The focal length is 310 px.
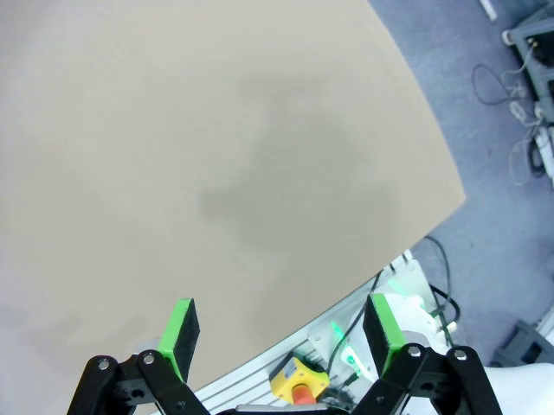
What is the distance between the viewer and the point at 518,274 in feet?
5.37

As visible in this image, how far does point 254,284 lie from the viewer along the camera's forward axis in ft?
1.14

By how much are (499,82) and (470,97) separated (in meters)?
0.28

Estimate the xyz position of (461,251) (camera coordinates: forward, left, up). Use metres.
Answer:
(1.490, -1.001, -0.204)

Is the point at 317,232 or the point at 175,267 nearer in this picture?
the point at 175,267

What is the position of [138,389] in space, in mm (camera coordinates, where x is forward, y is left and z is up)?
(91, 48, -62)

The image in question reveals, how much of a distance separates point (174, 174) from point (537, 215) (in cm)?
222.7

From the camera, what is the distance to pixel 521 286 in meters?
1.67

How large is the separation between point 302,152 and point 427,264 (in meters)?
1.38

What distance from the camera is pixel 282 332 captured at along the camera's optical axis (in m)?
0.37

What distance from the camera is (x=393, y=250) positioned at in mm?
374

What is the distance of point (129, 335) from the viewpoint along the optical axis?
33.3 cm

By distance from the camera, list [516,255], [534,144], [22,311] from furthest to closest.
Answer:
[516,255], [534,144], [22,311]

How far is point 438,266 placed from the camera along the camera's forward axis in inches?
57.77

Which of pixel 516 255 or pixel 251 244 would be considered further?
pixel 516 255

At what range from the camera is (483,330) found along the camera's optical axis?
5.478 ft

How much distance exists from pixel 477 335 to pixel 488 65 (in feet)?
5.46

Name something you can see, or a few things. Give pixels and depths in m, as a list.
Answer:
- yellow stop button (299, 380): 0.481 m
